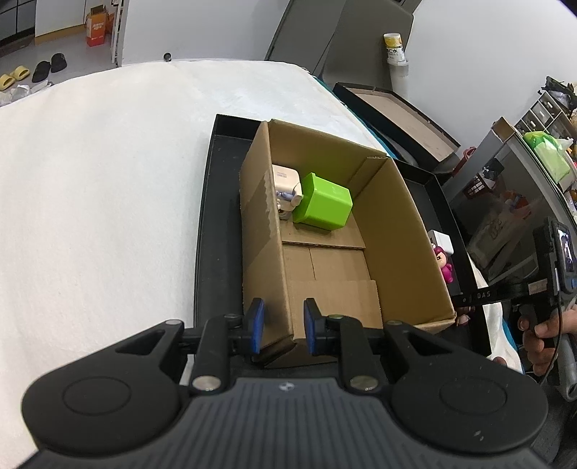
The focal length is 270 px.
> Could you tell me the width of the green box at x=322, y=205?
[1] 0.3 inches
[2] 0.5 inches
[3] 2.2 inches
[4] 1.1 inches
3
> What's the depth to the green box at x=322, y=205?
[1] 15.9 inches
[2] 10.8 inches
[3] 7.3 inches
2
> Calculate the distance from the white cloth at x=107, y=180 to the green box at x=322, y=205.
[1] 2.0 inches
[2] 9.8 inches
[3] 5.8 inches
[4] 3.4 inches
2
